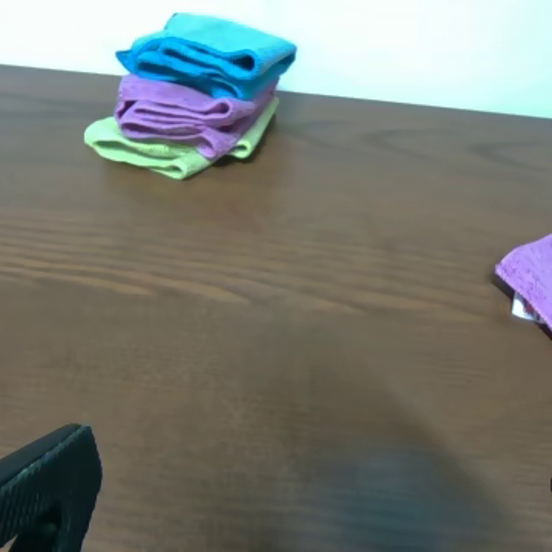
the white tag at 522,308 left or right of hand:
right
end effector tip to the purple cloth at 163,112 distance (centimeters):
38
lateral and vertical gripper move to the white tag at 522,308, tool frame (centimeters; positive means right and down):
[14, 10]
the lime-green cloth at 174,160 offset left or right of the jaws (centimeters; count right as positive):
-13
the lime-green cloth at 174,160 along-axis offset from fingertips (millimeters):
349
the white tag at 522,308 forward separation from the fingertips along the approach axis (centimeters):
23
